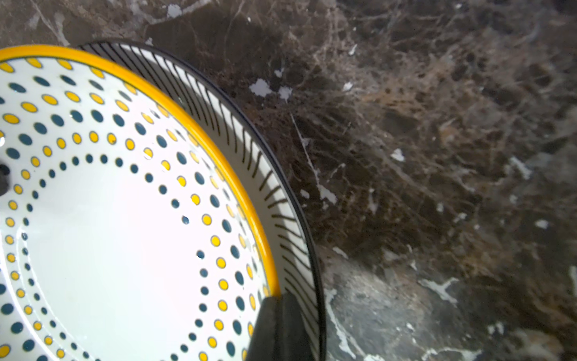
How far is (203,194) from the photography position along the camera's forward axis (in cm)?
12.7

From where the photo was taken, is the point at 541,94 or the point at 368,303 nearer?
the point at 541,94

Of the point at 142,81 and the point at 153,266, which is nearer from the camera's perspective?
the point at 142,81

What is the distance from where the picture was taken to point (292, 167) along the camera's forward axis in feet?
0.416

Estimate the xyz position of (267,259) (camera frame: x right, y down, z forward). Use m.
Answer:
(-0.007, 0.024, 0.091)

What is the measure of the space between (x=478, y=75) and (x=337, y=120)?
52 mm

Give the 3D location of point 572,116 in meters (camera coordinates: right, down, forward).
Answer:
(0.093, -0.020, 0.088)

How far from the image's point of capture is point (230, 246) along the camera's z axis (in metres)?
0.130

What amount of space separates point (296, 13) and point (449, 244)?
0.361 feet

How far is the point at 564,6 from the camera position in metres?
0.083

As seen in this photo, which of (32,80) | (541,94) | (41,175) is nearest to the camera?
(541,94)

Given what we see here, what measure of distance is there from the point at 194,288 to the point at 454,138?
0.449 feet

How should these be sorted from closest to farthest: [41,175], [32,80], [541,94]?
[541,94]
[32,80]
[41,175]

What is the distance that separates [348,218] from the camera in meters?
0.122

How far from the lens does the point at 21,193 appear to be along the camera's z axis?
0.487ft

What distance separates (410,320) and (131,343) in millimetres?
154

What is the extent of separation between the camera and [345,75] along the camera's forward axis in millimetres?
110

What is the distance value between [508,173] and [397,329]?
76 mm

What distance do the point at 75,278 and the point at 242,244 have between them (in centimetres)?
11.5

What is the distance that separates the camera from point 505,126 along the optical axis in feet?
0.312

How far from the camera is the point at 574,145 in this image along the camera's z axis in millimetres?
90

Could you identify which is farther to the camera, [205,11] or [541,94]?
[205,11]

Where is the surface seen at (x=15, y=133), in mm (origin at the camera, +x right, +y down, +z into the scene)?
(-141, -23, 131)
